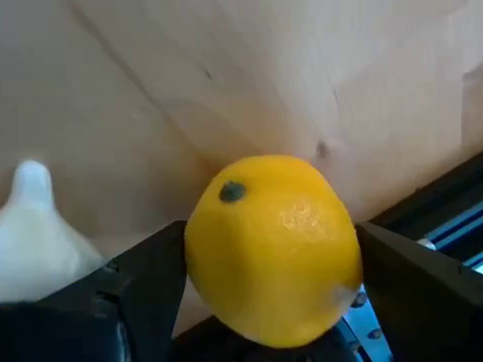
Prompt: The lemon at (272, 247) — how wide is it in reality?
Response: Around 4.7 centimeters

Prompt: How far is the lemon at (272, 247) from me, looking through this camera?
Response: Around 7.9 centimeters

